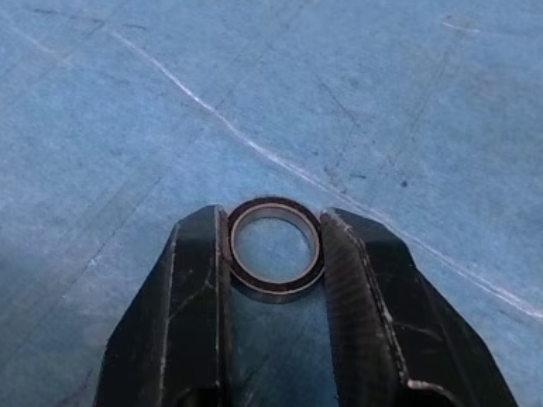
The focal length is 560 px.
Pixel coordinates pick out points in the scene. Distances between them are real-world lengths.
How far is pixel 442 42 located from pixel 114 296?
104 millimetres

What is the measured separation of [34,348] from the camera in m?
0.091

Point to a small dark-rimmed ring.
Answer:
(271, 287)

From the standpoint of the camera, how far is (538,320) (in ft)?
0.359

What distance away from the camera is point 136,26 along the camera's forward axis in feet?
0.438

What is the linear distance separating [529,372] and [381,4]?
0.316 ft

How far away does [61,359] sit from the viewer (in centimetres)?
9.0

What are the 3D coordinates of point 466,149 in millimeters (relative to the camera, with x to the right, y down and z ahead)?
(43, -12, 128)

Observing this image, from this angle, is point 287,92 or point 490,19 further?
point 490,19

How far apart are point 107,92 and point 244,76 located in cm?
3.2

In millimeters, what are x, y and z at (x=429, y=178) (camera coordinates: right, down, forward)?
(33, -6, 123)

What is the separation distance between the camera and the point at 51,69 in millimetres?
122

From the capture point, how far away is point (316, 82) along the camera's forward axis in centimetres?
13.3

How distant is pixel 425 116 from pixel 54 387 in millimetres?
96

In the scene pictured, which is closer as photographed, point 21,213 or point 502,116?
point 21,213

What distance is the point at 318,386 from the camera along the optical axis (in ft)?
0.313

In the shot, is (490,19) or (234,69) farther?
(490,19)

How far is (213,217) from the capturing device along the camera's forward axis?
0.094m
